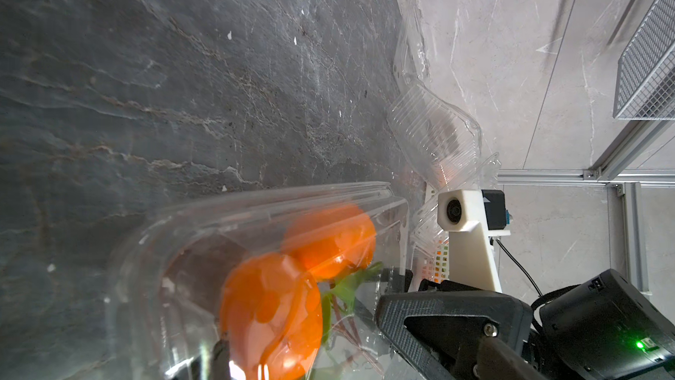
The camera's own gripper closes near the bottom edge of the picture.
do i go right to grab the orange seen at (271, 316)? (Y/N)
N.
